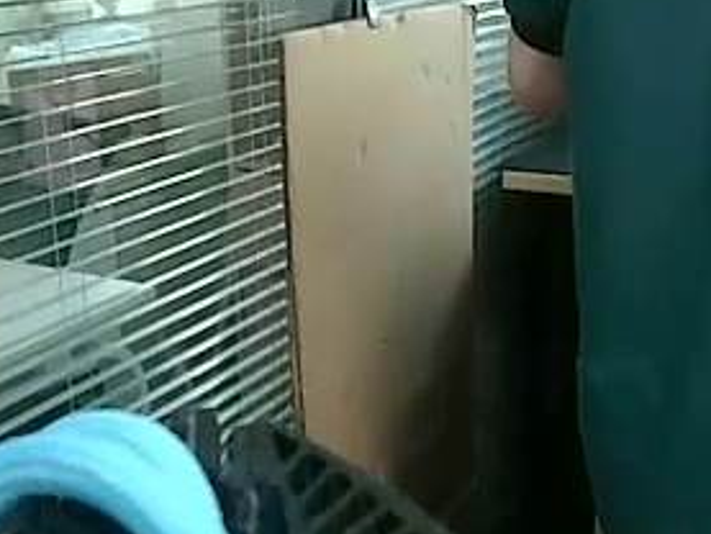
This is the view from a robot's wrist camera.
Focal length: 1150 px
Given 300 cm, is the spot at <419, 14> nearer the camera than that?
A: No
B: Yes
B
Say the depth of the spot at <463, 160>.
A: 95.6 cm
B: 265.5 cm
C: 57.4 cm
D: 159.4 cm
D
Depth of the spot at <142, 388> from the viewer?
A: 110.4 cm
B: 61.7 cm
A
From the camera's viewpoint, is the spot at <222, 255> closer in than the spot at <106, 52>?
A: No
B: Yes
A
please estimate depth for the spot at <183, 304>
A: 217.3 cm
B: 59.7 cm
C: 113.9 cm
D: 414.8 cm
C
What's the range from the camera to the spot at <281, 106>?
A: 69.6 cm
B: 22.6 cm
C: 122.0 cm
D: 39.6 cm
C
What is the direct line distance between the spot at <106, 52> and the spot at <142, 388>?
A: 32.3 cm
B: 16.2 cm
A
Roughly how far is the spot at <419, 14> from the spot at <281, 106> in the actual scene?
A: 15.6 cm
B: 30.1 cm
B
